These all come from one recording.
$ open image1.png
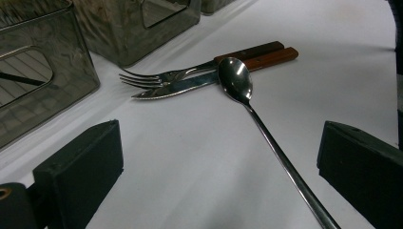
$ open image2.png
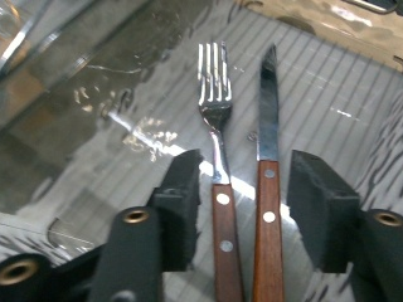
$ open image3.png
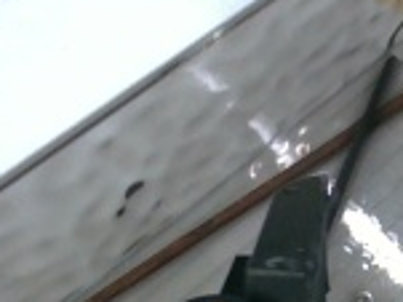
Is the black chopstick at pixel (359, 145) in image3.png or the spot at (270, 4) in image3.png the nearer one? The spot at (270, 4) in image3.png.
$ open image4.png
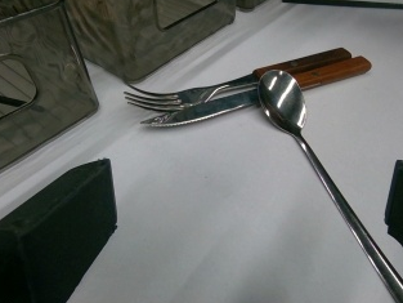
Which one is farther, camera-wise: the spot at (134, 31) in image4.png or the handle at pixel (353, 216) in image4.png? The spot at (134, 31) in image4.png.
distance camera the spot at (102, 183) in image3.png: Around 19.5 cm.
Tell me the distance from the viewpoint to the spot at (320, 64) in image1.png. Around 25.9 cm.
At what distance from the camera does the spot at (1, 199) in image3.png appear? Around 17.3 cm.
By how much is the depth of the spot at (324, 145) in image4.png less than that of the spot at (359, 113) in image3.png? 5.0 cm.
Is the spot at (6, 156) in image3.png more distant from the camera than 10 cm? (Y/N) Y.
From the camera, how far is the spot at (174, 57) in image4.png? Around 25.0 cm.
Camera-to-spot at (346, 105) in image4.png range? Around 21.5 cm.
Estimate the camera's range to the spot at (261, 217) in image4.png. Around 15.6 cm.
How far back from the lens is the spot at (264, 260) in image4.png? Around 14.1 cm.
